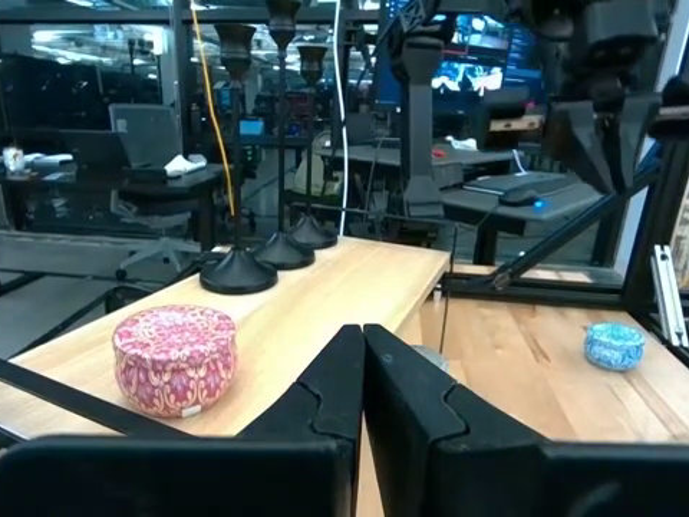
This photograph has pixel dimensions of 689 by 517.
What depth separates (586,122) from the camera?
406 mm

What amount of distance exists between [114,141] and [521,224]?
191.7 centimetres

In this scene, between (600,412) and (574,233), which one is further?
(574,233)

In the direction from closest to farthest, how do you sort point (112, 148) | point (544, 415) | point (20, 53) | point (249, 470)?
point (249, 470), point (544, 415), point (112, 148), point (20, 53)

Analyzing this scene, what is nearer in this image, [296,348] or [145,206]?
[296,348]

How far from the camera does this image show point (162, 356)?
0.211 m

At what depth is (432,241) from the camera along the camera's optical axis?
0.762 meters

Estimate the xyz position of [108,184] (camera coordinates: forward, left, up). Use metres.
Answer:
(2.018, 1.062, 0.332)

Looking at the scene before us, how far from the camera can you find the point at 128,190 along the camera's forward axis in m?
2.035

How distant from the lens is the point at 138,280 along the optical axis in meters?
2.803

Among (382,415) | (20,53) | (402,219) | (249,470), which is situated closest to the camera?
(249,470)

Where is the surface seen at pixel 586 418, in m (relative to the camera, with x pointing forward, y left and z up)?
(0.494, -0.250, -0.166)

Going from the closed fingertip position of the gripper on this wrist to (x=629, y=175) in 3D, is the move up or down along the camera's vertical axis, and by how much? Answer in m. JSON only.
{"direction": "up", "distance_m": 0.087}

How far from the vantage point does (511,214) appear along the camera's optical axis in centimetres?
114.6

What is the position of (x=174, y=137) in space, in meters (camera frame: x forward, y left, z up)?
(2.296, 0.862, 0.612)

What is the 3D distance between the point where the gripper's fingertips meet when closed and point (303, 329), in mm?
224

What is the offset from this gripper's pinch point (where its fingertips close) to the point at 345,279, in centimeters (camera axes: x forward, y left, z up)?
(32.3, 0.3, 0.1)

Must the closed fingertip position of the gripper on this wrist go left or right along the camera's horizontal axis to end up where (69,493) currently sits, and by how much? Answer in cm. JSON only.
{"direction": "left", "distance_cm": 2.5}

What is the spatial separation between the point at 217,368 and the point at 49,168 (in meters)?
2.435

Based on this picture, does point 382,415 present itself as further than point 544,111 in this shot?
No

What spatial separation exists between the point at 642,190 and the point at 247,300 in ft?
2.060

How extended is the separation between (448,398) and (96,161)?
8.226 feet

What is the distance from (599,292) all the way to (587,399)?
324 millimetres

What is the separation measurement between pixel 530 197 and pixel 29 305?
8.351 feet

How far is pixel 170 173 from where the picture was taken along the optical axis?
6.996 ft

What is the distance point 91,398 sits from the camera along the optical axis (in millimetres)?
201

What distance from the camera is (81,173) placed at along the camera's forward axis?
84.03 inches
